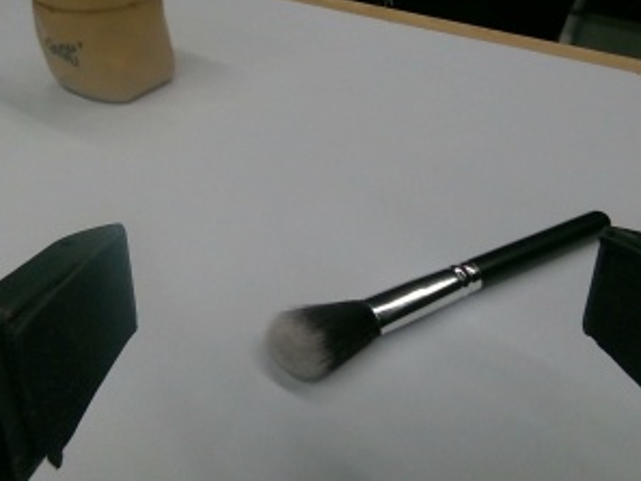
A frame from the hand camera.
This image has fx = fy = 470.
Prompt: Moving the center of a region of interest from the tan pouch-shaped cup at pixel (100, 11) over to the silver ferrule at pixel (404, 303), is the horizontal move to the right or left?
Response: right

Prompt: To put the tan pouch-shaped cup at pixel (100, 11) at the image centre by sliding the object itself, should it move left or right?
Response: right

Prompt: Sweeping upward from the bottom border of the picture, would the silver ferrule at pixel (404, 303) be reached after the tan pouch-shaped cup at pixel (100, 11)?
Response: no

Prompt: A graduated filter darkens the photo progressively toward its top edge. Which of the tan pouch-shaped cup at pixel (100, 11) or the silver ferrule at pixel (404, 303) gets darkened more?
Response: the tan pouch-shaped cup

